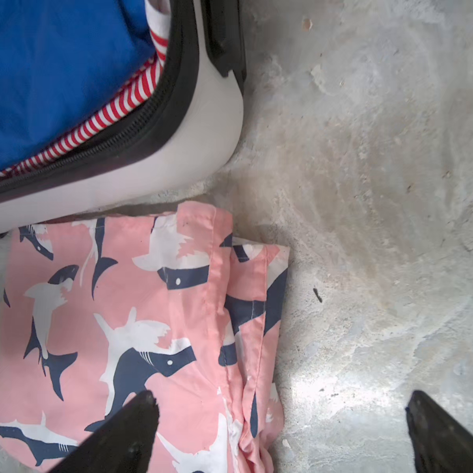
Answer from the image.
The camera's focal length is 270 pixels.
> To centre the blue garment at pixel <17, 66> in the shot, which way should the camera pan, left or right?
left
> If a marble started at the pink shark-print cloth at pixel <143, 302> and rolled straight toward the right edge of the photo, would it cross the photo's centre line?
yes
